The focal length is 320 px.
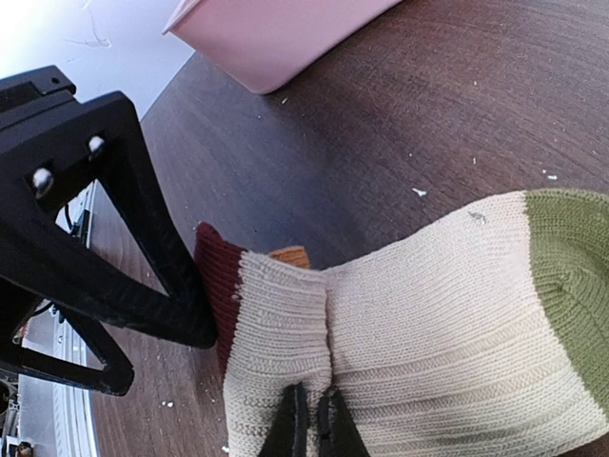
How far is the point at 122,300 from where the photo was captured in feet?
0.211

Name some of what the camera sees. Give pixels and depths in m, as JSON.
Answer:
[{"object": "striped sock", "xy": [428, 314], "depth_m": 0.085}]

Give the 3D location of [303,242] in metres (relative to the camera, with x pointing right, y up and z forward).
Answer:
(-0.003, -0.007, 0.135)

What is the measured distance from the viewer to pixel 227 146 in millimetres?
212

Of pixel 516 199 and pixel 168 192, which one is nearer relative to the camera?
pixel 516 199

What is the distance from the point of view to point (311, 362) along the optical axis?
9.0cm

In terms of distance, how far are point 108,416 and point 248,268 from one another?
0.207 metres

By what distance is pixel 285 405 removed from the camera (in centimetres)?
7.8

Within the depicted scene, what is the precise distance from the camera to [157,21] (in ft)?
1.467

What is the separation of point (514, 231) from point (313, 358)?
69mm

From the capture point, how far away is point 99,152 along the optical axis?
77mm

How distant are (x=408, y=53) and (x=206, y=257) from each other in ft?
0.447

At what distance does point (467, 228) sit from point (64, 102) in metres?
0.121

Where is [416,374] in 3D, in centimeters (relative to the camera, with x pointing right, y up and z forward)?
(3.0, -4.1, 8.0)

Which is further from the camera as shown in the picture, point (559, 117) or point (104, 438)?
point (104, 438)

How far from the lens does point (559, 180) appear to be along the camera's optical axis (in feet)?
0.262

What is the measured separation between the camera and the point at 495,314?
0.072 meters

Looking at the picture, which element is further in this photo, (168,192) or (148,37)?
(148,37)
